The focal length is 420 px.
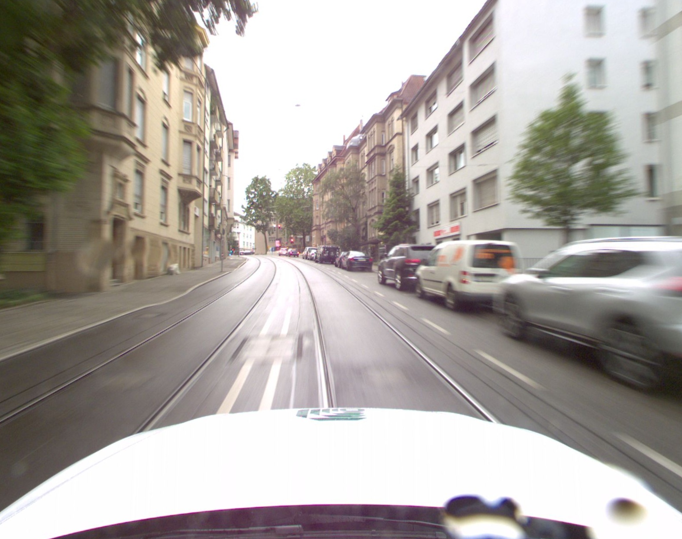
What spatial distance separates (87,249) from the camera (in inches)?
632

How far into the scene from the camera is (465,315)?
10.2m

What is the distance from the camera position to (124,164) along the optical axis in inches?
711

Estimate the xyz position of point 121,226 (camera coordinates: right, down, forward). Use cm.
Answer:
(-979, -188, 1821)

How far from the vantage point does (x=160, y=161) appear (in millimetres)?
22876

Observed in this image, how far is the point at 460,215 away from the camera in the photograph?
28.9 meters

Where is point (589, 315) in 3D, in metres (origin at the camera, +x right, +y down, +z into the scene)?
(3.18, 0.57, 5.57)

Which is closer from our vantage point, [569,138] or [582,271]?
[582,271]

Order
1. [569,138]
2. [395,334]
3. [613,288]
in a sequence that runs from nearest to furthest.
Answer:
[613,288] < [395,334] < [569,138]

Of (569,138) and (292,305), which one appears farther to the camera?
(569,138)

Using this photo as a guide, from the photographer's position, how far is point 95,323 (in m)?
9.33

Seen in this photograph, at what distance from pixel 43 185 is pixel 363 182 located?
147ft

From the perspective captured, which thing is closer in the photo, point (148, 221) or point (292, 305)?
point (292, 305)

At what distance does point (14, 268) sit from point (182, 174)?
1264 cm

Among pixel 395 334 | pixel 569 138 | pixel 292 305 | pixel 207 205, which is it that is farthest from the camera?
pixel 207 205

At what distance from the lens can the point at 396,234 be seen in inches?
1422

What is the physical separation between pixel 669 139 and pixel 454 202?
1616cm

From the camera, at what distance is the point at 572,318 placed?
6025mm

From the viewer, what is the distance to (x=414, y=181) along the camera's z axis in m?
38.2

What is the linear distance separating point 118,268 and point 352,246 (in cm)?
3557

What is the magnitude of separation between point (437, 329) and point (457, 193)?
2233cm

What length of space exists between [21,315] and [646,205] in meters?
27.1

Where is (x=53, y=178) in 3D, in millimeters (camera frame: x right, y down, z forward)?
(-8123, -2534, 11399)
